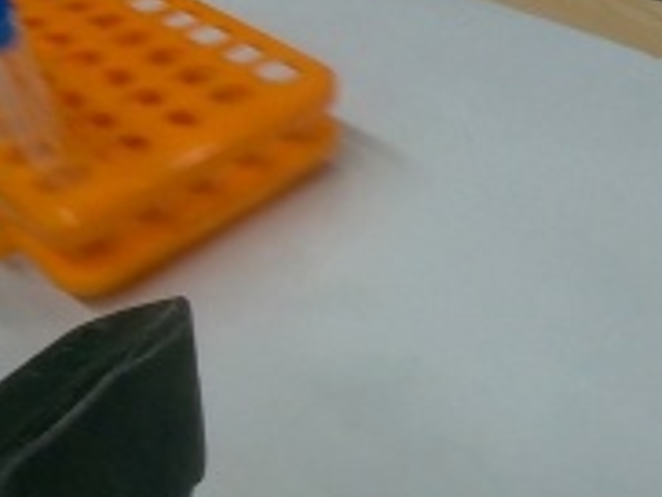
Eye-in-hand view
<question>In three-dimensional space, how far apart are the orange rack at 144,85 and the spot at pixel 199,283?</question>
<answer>roughly 7.9 centimetres</answer>
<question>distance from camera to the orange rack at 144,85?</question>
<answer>About 32.6 centimetres from the camera.</answer>
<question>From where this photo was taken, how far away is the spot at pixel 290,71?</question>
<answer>32.9 centimetres.</answer>
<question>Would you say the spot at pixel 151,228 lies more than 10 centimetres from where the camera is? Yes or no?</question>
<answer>Yes.</answer>
